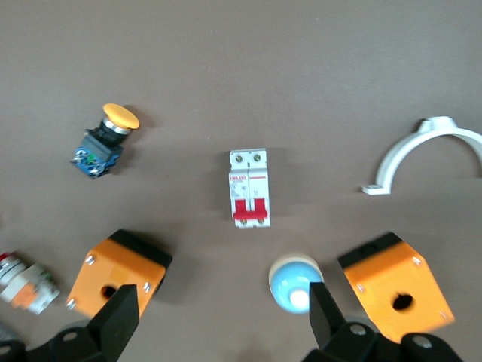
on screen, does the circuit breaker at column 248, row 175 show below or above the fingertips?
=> above
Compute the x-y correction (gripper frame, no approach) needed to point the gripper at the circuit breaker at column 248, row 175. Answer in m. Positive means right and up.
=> (0.017, 0.054)
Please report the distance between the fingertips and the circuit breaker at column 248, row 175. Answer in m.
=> 0.123
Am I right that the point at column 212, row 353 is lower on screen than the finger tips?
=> yes
